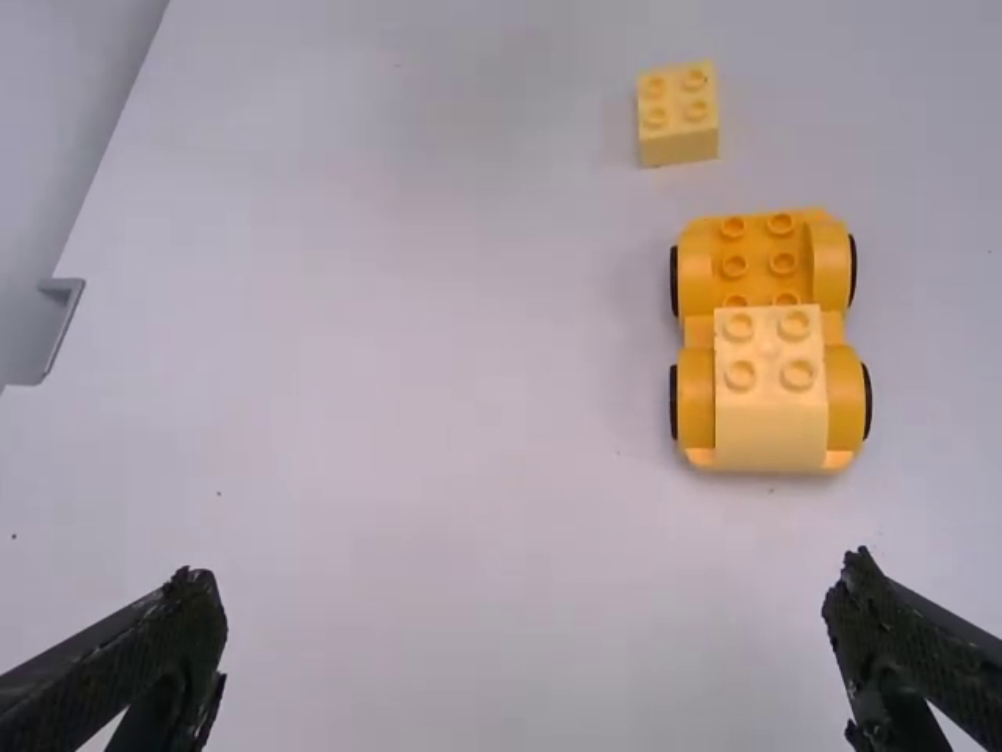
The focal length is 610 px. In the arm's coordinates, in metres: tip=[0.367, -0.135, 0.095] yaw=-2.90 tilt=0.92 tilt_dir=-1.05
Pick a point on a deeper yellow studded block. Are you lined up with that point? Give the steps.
Deeper yellow studded block: pixel (677, 97)
Where the gripper would land if lowered vertically: (649, 625)
Error right in the picture: about 0.035 m
Error up in the picture: about 0.200 m
Picture right, in the arm's axes = (cos(yaw), sin(yaw)) = (cos(-2.90), sin(-2.90)) = (-0.971, -0.239)
Picture up, in the arm's axes = (-sin(yaw), cos(yaw)) = (0.239, -0.971)
Move = error right * picture right + error up * picture up = 0.035 * (-0.971, -0.239) + 0.200 * (0.239, -0.971) = (0.014, -0.203) m
New position = tip + move = (0.367, -0.135) + (0.014, -0.203) = (0.381, -0.338) m
Length of the move = sqrt(0.014^2 + (-0.203)^2) = 0.203 m
Lined up (within 0.02 m)? 0.203 >= 0.02, so no
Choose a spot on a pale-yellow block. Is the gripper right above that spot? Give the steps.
Pale-yellow block: pixel (771, 383)
Where the gripper would land if lowered vertically: (649, 625)
Error right in the picture: about 0.048 m
Error up in the picture: about 0.065 m
Picture right, in the arm's axes = (cos(yaw), sin(yaw)) = (cos(-2.90), sin(-2.90)) = (-0.971, -0.239)
Picture up, in the arm's axes = (-sin(yaw), cos(yaw)) = (0.239, -0.971)
Move = error right * picture right + error up * picture up = 0.048 * (-0.971, -0.239) + 0.065 * (0.239, -0.971) = (-0.031, -0.075) m
New position = tip + move = (0.367, -0.135) + (-0.031, -0.075) = (0.336, -0.210) m
Length of the move = sqrt((-0.031)^2 + (-0.075)^2) = 0.081 m
Lined up (within 0.02 m)? 0.081 >= 0.02, so no
